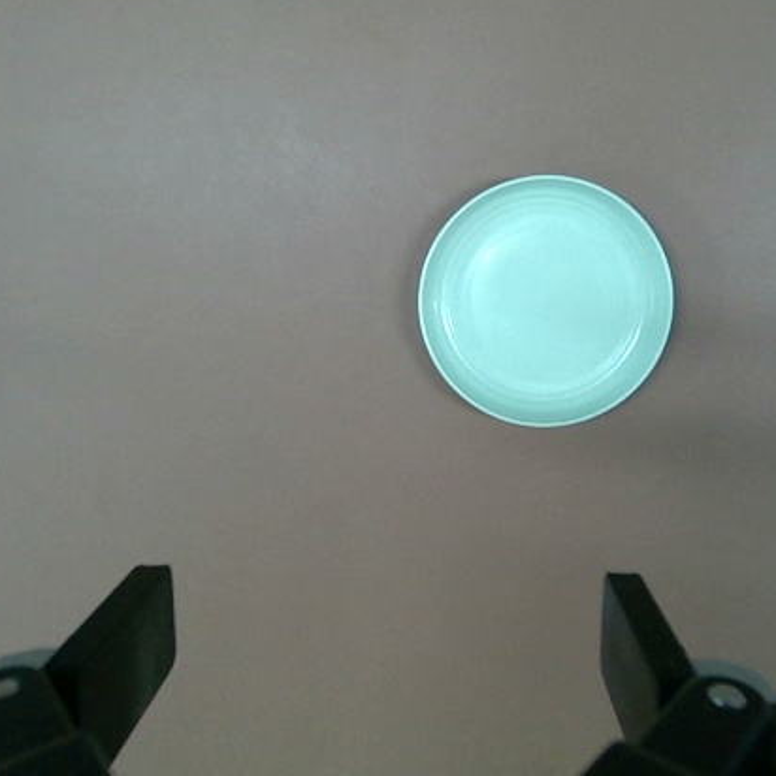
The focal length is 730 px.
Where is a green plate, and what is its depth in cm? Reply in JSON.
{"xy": [545, 300], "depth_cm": 59.9}
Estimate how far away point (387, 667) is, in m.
0.66
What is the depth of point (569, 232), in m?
0.59
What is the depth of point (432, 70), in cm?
58.6
